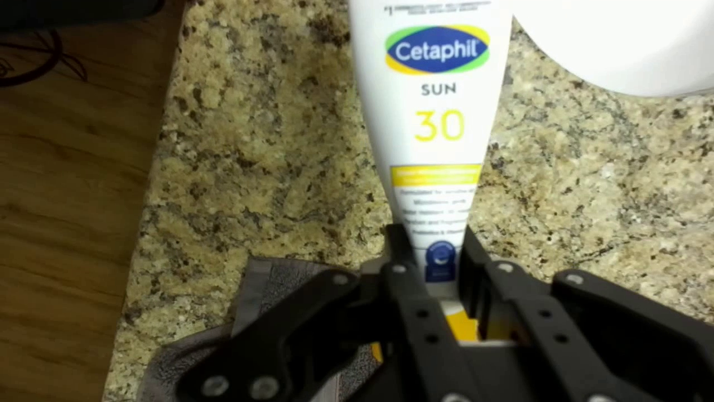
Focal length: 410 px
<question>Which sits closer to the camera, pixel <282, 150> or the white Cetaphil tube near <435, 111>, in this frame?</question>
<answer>The white Cetaphil tube near <435, 111></answer>
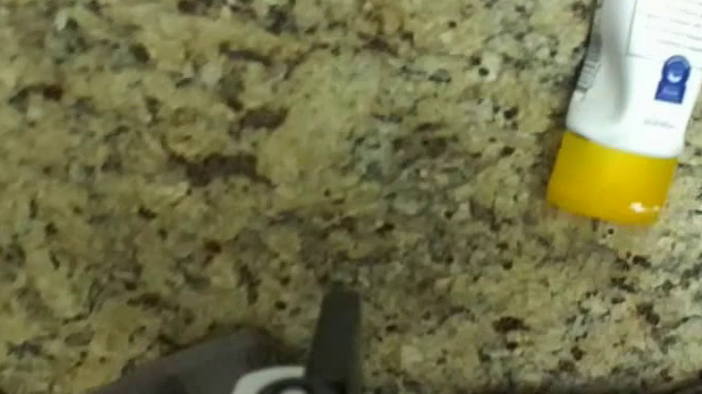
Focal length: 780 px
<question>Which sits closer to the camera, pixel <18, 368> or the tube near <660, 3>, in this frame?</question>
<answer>The tube near <660, 3></answer>
